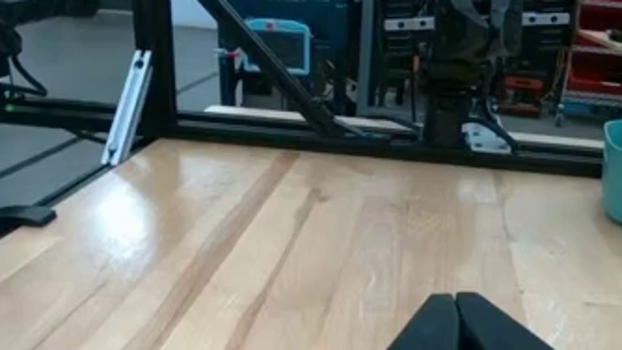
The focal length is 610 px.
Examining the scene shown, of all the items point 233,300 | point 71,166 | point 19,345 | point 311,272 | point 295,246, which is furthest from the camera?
point 71,166

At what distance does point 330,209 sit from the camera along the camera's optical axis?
580 millimetres

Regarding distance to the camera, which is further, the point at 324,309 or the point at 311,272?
the point at 311,272

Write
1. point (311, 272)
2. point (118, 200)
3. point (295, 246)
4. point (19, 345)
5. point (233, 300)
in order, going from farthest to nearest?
point (118, 200)
point (295, 246)
point (311, 272)
point (233, 300)
point (19, 345)

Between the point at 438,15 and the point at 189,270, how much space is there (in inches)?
12.37

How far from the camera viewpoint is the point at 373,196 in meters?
0.614

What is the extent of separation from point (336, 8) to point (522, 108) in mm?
1887

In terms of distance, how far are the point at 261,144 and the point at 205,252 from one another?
0.287 m

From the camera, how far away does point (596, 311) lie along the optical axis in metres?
0.413

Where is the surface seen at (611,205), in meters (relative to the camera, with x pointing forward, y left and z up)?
(0.569, -0.302, -0.030)

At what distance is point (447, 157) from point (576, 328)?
35.1 centimetres

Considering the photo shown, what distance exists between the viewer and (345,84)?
9.458 feet

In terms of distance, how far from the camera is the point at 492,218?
0.569 m

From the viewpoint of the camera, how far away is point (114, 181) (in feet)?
2.099

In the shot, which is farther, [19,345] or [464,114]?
[464,114]

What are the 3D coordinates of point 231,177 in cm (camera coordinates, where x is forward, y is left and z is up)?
(65.5, 8.1, -0.4)

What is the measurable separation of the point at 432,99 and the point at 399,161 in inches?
3.30

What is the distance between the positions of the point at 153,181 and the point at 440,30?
1.055 feet

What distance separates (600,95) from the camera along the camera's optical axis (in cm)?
365.6

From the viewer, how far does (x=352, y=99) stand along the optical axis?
2919mm

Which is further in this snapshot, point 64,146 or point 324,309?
point 64,146

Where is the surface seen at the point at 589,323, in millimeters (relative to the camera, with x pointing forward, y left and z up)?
(398, -197, -104)

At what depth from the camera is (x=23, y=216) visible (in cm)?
53.5
